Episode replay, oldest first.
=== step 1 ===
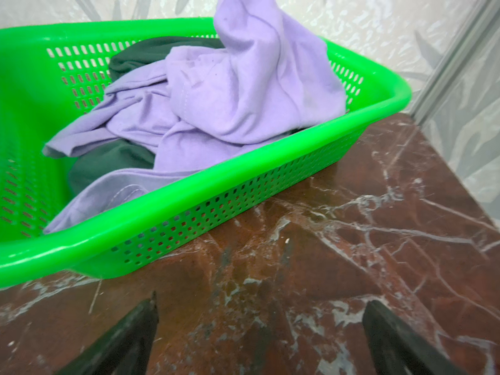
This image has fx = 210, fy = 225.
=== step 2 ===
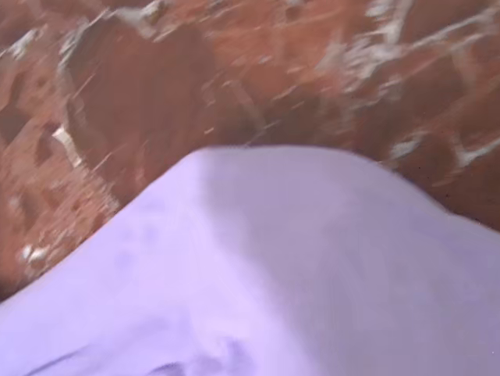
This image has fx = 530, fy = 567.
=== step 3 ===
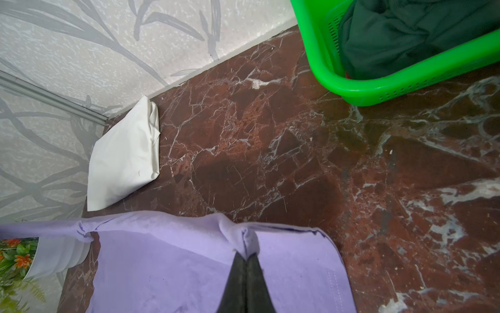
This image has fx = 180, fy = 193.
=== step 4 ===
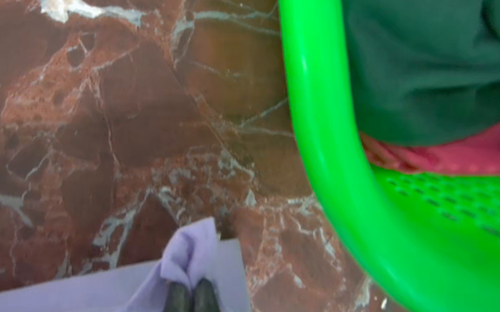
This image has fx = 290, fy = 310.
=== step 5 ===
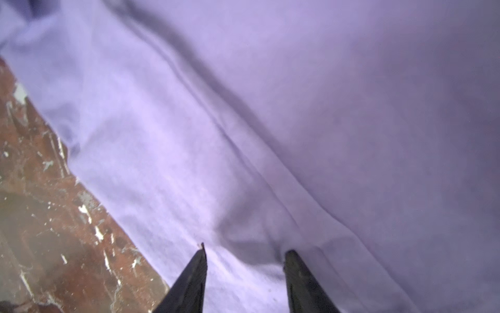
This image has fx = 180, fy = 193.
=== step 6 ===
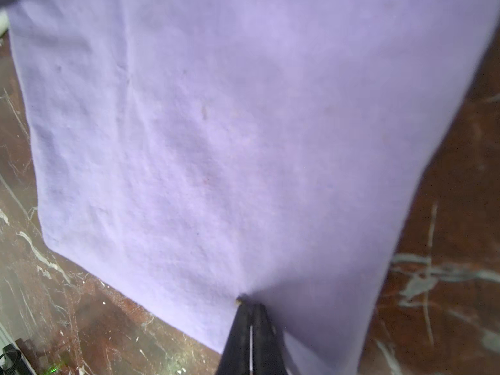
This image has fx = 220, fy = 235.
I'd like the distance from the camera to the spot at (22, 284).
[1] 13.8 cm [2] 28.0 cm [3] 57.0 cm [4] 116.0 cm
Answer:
2
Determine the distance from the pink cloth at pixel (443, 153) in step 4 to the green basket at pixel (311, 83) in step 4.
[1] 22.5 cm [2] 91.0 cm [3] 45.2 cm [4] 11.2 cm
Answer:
4
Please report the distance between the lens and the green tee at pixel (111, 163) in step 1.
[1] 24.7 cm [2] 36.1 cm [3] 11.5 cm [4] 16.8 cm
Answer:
4
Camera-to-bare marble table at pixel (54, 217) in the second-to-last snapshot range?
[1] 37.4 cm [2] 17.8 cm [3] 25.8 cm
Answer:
2
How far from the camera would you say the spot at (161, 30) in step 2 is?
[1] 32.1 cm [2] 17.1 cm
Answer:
1
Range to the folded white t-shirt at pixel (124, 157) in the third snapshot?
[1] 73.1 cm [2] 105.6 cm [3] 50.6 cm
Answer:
3
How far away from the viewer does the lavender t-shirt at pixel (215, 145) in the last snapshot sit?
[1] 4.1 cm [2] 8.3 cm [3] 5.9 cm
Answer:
2
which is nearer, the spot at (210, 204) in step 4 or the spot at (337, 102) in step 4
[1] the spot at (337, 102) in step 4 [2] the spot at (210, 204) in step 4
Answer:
1
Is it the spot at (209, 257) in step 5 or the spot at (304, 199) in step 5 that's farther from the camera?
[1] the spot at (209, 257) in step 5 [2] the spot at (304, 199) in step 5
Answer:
1
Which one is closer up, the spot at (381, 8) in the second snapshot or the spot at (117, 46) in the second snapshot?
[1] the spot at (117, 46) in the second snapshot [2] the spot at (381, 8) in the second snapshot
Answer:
2
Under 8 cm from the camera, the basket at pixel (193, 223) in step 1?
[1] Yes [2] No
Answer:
2
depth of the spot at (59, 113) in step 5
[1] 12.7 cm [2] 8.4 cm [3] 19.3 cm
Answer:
1
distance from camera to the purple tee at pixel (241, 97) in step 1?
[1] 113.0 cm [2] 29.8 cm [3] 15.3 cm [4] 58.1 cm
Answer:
3
